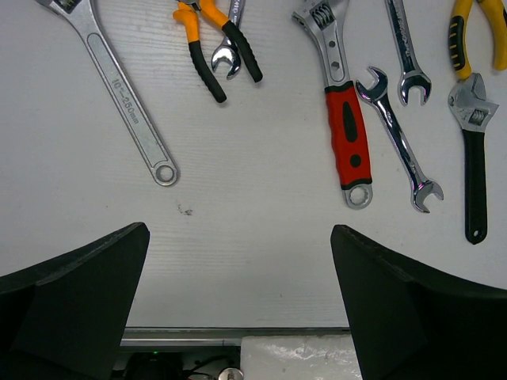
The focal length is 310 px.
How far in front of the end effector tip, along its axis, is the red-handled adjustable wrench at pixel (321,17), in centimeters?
23.3 cm.
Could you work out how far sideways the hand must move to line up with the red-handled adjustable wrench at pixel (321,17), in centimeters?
Right: 7.1 cm.
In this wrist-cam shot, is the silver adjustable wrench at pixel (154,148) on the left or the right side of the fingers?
Left.
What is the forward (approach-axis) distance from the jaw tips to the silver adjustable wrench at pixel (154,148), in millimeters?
149 mm.
